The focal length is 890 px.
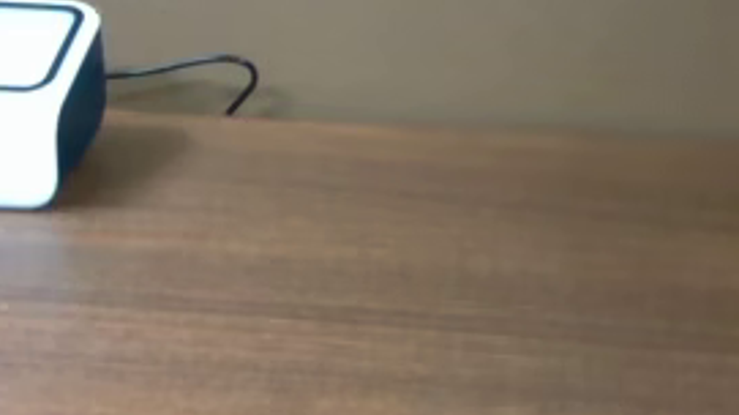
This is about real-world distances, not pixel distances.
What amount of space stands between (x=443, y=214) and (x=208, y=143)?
0.567ft

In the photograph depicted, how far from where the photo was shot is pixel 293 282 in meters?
0.457

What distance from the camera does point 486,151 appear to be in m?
0.596

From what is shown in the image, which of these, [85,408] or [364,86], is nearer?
[85,408]

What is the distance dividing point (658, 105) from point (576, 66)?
0.067 metres

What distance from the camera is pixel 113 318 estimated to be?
42.8cm

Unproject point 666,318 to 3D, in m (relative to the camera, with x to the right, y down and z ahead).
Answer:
(0.148, 0.055, 0.433)

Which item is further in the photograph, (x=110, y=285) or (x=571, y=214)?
(x=571, y=214)

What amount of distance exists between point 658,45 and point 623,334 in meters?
0.259

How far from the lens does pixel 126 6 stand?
24.18 inches

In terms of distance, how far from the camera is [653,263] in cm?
47.9

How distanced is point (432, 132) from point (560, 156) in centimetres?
9.2

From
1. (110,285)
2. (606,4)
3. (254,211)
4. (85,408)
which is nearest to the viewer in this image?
(85,408)

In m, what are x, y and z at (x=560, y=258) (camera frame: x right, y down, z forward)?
(0.105, 0.027, 0.480)

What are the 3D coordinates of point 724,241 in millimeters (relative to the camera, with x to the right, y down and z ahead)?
(205, 20, 498)

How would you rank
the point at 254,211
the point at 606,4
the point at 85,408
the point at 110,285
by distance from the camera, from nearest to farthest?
1. the point at 85,408
2. the point at 110,285
3. the point at 254,211
4. the point at 606,4

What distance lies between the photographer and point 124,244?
1.595ft

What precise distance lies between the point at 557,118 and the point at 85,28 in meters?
0.322

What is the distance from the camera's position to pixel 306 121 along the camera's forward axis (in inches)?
24.76

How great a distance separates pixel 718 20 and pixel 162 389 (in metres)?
0.434

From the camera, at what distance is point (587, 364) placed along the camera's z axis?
403mm

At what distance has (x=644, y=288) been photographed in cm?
45.7
